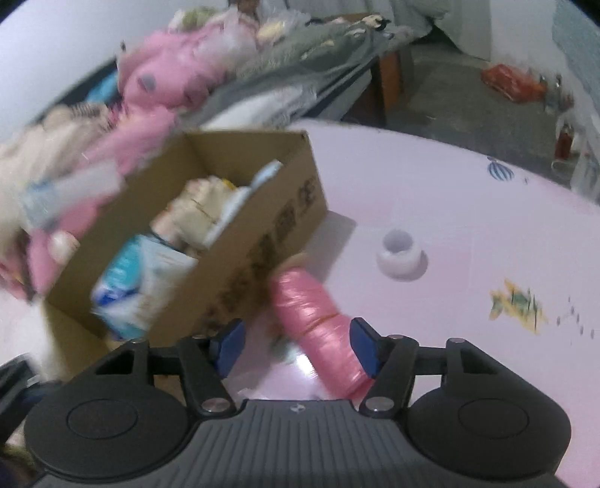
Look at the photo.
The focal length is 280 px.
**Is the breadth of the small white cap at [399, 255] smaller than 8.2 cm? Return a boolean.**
true

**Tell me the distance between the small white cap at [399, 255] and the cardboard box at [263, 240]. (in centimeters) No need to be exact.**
approx. 12 cm

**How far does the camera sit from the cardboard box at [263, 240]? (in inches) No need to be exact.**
approx. 9 in

